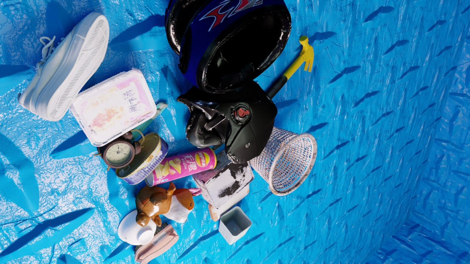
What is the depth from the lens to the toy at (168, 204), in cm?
99.0
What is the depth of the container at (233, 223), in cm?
124.5
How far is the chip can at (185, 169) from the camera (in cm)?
98.1
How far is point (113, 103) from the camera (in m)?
0.747
